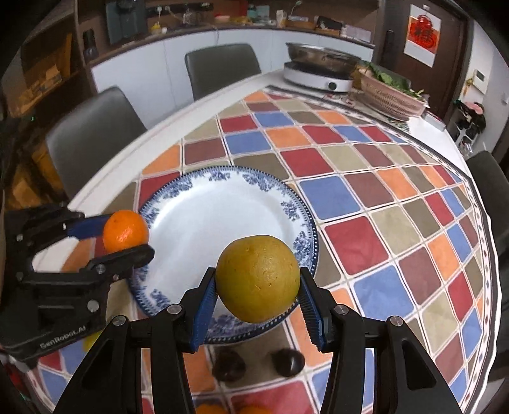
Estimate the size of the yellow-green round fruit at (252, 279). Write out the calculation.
Physical size ≈ 4.5 cm
Edge pixels: (216, 289), (299, 268)
Size in pixels = √((299 - 216)² + (289 - 268)²) = 86 px
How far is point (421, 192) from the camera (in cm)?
26.5
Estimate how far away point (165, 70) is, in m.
0.69
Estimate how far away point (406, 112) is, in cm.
38.7
